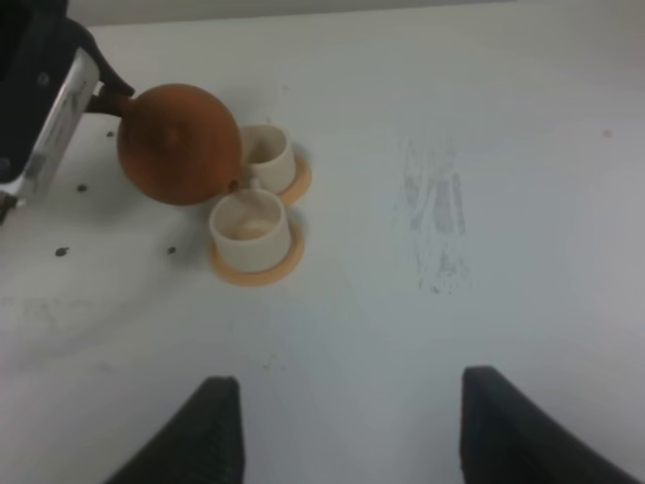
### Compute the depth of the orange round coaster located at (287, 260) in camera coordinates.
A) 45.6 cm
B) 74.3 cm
A) 45.6 cm

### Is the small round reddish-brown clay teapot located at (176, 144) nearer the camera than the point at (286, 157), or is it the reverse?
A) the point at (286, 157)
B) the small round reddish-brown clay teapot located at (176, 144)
B) the small round reddish-brown clay teapot located at (176, 144)

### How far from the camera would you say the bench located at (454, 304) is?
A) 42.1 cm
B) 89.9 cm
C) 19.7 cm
A) 42.1 cm

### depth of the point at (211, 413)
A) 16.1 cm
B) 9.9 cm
B) 9.9 cm

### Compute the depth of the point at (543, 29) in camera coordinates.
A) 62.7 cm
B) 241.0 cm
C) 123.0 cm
A) 62.7 cm

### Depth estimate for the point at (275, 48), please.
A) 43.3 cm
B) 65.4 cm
B) 65.4 cm

